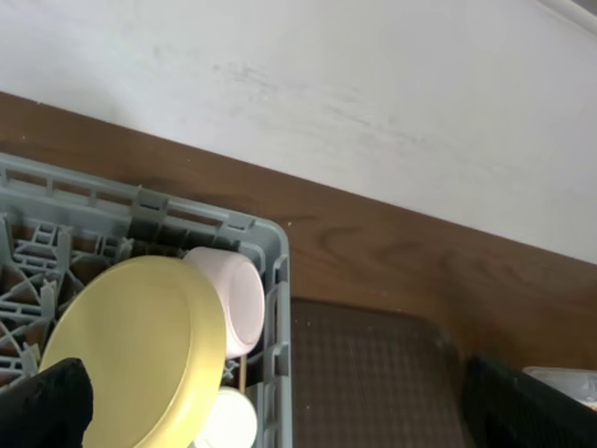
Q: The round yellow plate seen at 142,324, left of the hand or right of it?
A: left
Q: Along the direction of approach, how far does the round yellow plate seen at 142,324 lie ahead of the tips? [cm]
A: I'd say 18.4 centimetres.
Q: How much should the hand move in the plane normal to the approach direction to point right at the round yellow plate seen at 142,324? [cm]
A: Move the gripper 9.9 centimetres left and 13.4 centimetres down.
